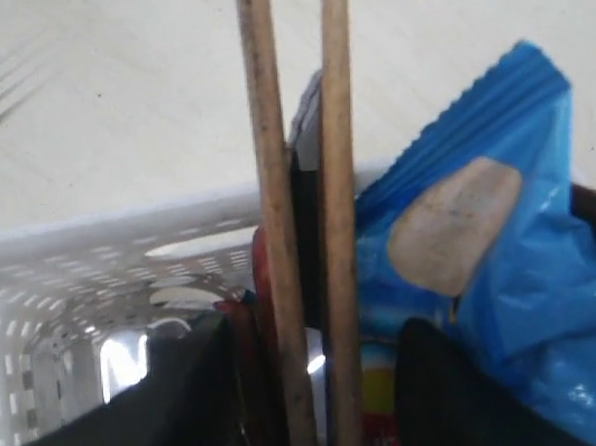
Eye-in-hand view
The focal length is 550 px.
Looking at pixel (x=460, y=315) and pixel (x=112, y=203), the camera sits closer to pixel (x=460, y=315).
From the viewpoint of this photo, pixel (x=70, y=208) is nineteen centimetres away.
Pixel (x=126, y=90) and pixel (x=460, y=315) sit about fifteen centimetres from each other.
The distance separating pixel (x=112, y=203) and pixel (x=531, y=219) is roughly fifteen centimetres.
Judging by eye, pixel (x=531, y=219) is nine centimetres from the camera.
Of pixel (x=543, y=271) and pixel (x=126, y=90), nearest the camera position is pixel (x=543, y=271).
